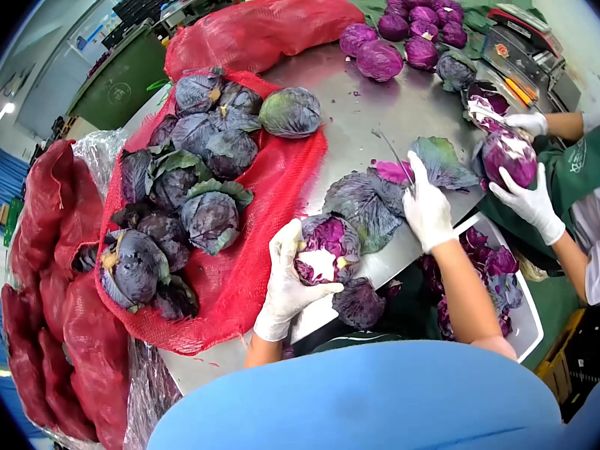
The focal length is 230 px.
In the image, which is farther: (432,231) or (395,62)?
(395,62)

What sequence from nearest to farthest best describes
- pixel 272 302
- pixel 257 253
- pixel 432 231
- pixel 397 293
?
pixel 432 231 → pixel 272 302 → pixel 257 253 → pixel 397 293

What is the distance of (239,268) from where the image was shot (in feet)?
1.438

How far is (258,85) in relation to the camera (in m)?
0.496

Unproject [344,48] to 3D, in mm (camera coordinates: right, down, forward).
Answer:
(130, -563, 565)

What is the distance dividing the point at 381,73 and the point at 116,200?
721 mm

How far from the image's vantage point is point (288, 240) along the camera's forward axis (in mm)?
342

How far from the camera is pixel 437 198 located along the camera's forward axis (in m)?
0.319

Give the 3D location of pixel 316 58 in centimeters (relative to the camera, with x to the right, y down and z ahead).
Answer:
(5.1, -58.5, 65.4)

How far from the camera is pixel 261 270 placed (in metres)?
0.423

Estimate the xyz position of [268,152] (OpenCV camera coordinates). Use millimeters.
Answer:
(-81, -185, 563)

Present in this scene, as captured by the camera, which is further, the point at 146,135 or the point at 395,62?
the point at 146,135

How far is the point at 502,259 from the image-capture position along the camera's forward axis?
50.6 centimetres

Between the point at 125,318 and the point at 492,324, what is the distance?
2.191ft

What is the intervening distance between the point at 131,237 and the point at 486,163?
0.747 meters

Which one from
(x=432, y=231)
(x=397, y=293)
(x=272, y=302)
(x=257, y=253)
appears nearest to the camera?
(x=432, y=231)

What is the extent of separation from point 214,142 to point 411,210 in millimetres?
436

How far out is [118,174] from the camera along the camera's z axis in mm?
399

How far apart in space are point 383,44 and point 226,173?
537 mm

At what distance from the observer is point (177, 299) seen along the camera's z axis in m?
0.462

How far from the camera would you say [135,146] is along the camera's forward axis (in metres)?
0.503

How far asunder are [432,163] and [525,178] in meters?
0.228
